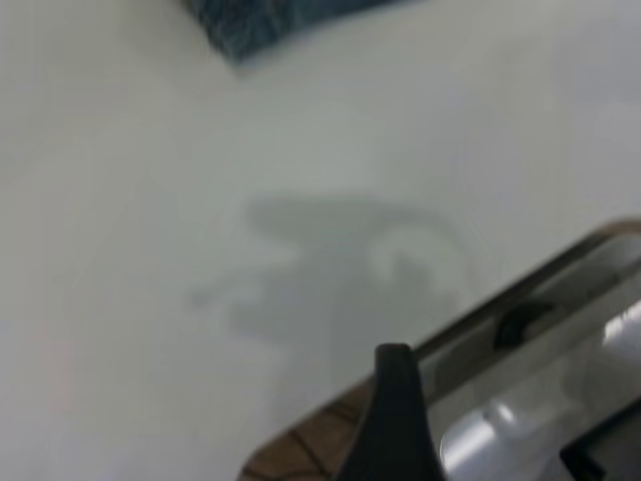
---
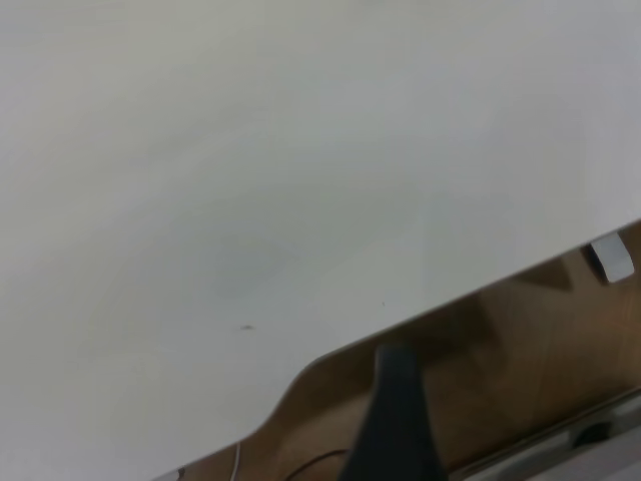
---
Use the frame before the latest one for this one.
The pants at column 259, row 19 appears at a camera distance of 38 cm.
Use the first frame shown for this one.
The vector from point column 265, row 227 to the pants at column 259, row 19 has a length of 13 cm.
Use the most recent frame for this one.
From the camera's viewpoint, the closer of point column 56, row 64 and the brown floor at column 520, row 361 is point column 56, row 64.
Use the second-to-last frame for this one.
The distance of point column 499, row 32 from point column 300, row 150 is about 16 cm.
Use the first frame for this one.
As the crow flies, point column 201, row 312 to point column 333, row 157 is 13 cm.
